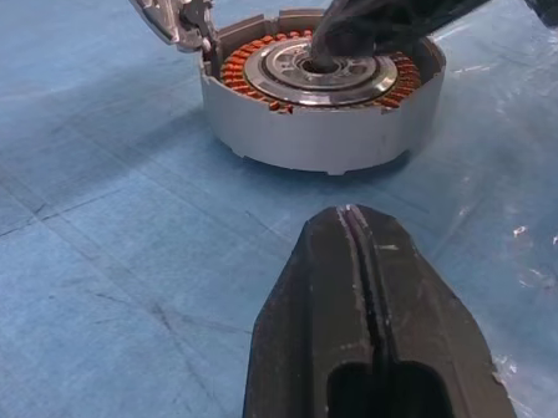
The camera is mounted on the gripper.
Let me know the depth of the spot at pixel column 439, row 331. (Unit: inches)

2.5 in

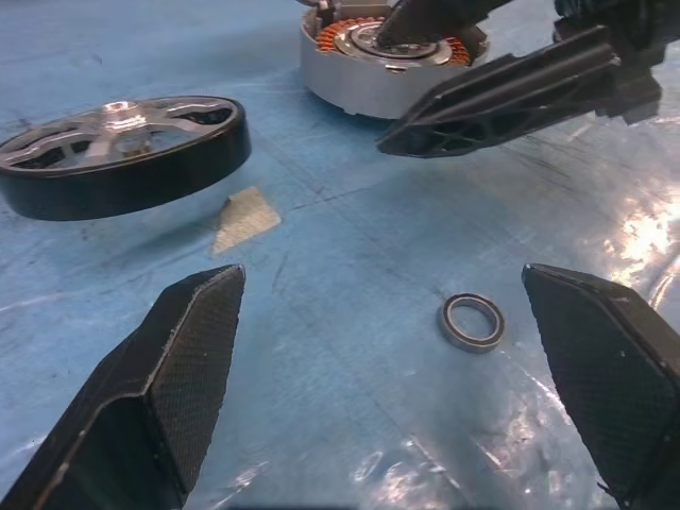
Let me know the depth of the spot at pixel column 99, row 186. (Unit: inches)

4.6 in

